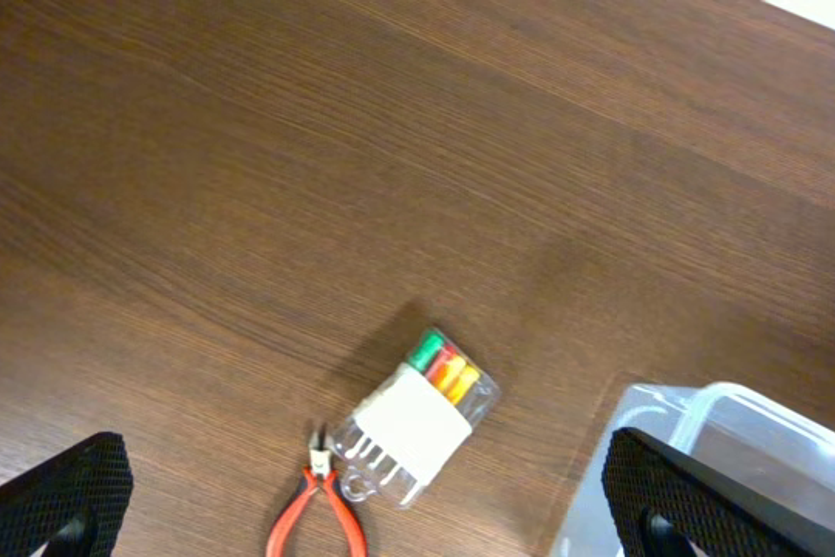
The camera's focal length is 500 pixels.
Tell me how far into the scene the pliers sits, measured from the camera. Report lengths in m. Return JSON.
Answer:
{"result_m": 0.354}
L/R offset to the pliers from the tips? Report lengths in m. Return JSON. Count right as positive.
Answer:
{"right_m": -0.037}
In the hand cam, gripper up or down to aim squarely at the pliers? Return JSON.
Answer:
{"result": "down"}
